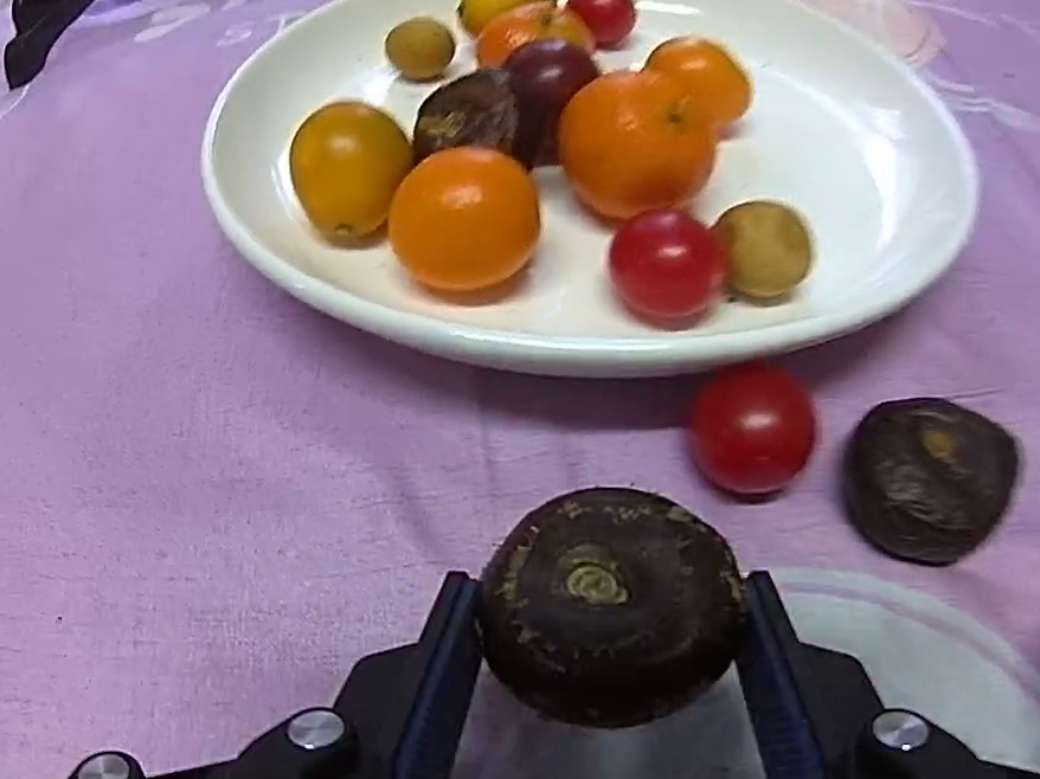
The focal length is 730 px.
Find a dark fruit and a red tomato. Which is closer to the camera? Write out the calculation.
Dark fruit: at (612, 609), depth ≈ 10.7 cm
Red tomato: at (750, 427), depth ≈ 15.3 cm
Compare the depths: 10.7 < 15.3
Closer: dark fruit
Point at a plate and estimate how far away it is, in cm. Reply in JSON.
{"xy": [842, 134], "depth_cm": 25.4}
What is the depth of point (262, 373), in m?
0.181
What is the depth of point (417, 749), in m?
0.079
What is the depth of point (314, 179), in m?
0.180
